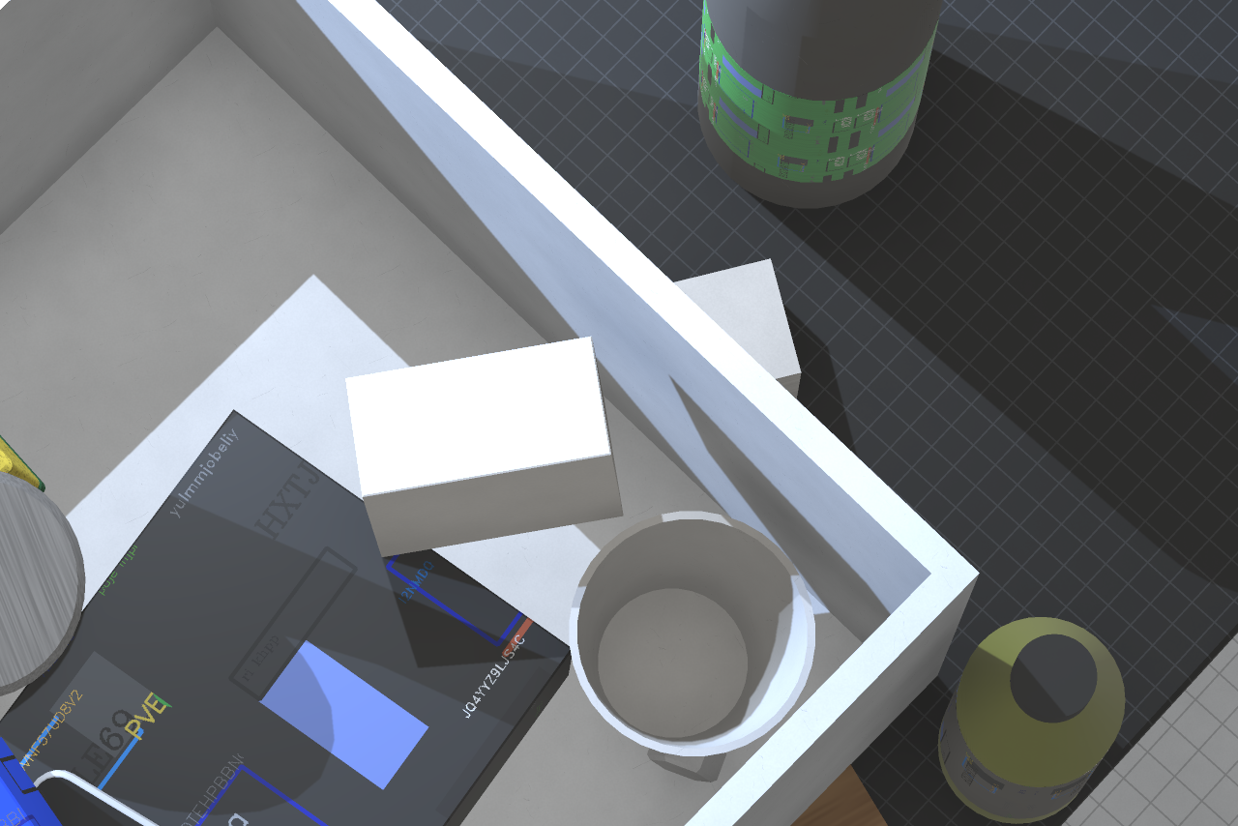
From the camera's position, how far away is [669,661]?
72.66 inches

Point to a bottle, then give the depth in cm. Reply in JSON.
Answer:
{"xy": [1030, 720], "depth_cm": 173.1}

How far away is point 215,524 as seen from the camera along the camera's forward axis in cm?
178.3

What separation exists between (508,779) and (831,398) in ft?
0.650

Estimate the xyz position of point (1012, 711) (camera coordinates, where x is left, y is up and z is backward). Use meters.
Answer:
(-0.141, -0.107, -1.735)

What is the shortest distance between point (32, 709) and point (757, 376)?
0.985 feet

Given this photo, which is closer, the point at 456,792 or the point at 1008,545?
the point at 456,792

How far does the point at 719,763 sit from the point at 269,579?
0.656 feet

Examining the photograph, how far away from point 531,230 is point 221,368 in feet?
0.671

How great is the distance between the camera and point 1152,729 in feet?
8.201

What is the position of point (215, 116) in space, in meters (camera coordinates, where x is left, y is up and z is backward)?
(0.161, 0.119, -1.931)

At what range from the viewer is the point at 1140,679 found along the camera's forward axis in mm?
1886

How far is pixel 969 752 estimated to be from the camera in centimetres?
178.2

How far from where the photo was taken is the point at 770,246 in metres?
1.923

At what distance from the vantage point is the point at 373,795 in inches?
69.44

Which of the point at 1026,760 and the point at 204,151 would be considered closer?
the point at 1026,760

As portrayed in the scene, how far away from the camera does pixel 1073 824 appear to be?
8.167 ft

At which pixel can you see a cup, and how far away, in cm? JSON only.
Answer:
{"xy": [692, 634], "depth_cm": 184.8}
